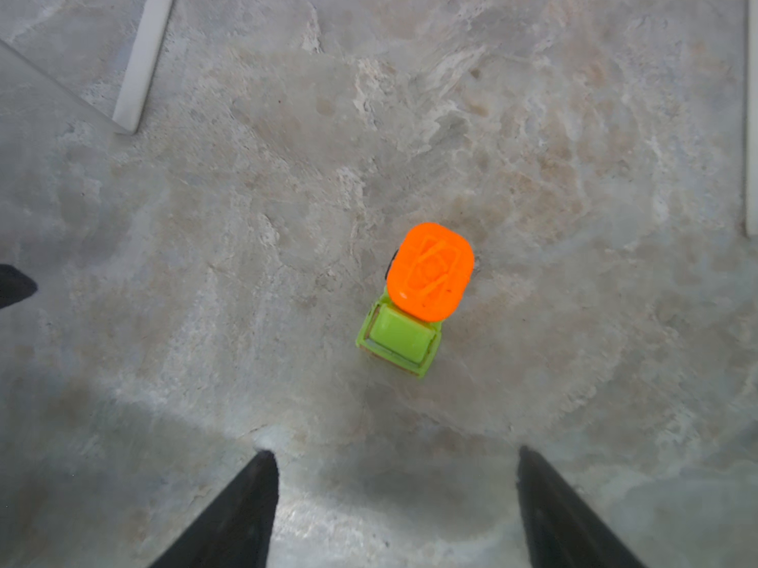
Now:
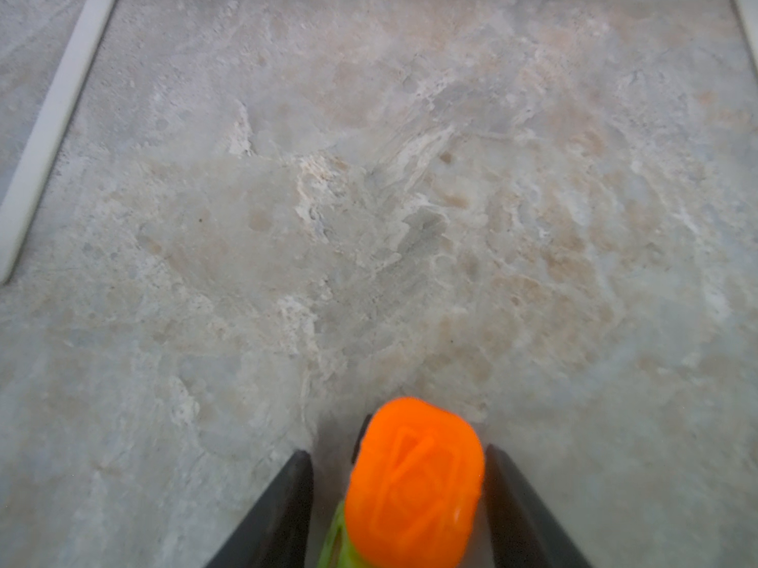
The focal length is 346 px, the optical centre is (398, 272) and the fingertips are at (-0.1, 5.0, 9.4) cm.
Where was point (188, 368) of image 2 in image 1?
[271, 209]
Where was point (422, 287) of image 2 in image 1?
[444, 172]
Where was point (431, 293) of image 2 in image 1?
[451, 177]
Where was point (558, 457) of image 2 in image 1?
[524, 297]
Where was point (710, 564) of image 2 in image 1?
[610, 370]
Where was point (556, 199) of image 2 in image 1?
[556, 117]
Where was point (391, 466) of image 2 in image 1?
[418, 254]
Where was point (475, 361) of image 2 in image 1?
[476, 228]
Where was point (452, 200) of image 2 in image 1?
[475, 108]
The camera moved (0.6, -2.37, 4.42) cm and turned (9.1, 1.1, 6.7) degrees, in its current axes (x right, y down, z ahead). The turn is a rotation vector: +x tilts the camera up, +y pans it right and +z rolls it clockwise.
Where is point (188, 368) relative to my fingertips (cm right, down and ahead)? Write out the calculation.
In image 1: (271, 209)
Lens distortion: small, but non-square pixels can throw off triangulation
Depth ~ 10.9 cm
Right of the camera ~ -6.6 cm
Down from the camera ~ 2.8 cm
Offset = (right, down, depth) - fingertips = (-6.6, 2.8, 10.9) - (-0.1, 5.0, 9.4) = (-6.5, -2.2, 1.5) cm
Between the fingers? no
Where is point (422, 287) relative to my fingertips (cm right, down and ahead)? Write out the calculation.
In image 1: (444, 172)
Lens distortion: small, but non-square pixels can throw off triangulation
Depth ~ 11.5 cm
Right of the camera = (x - centre x) * depth / focal length = (422 - 398) * 11.5 / 346 = 0.8 cm
Down from the camera = (y - centre y) * depth / focal length = (287 - 272) * 11.5 / 346 = 0.5 cm
Offset = (right, down, depth) - fingertips = (0.8, 0.5, 11.5) - (-0.1, 5.0, 9.4) = (0.9, -4.5, 2.1) cm
Between the fingers? no
